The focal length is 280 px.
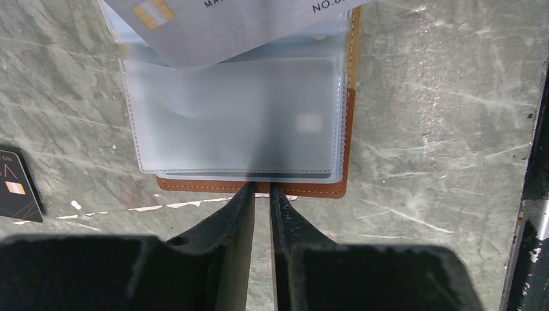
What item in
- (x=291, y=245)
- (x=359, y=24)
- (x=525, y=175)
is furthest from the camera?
(x=525, y=175)

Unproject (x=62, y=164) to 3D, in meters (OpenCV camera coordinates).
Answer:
(-0.127, 0.004, 0.166)

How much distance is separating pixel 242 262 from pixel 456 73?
4.45 inches

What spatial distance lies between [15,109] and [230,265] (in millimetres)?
164

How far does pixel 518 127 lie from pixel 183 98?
5.83 inches

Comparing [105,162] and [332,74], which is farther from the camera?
[105,162]

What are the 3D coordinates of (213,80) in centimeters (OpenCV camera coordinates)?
(-2.6, -3.3, 11.9)

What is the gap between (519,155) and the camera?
127 millimetres

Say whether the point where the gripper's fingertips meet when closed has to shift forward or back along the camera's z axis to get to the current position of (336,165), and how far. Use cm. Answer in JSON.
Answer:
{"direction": "back", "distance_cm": 2.1}

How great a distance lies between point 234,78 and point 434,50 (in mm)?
82

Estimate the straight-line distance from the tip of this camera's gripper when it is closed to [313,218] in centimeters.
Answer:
3.5

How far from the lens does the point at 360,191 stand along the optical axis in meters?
0.148

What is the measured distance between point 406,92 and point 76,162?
18.3 cm

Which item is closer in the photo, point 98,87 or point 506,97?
point 506,97

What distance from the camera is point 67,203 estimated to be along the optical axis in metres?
0.181

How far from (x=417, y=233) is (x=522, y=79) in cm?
8.9

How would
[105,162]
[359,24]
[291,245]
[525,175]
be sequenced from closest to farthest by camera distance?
[291,245] < [359,24] < [525,175] < [105,162]

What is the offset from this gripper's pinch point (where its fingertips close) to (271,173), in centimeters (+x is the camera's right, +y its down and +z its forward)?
(0.5, -1.0, -1.5)

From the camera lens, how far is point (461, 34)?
4.24 inches

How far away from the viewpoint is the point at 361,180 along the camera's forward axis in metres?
0.144

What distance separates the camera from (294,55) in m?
0.111

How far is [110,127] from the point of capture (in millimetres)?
150

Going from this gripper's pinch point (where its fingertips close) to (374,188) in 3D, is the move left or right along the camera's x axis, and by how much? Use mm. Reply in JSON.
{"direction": "right", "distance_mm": 59}

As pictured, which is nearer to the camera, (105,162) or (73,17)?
(73,17)

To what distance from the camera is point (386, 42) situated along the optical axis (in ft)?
0.370

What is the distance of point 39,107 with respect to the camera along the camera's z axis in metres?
0.150

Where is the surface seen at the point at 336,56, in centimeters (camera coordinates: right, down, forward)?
(2.5, -3.9, 10.9)
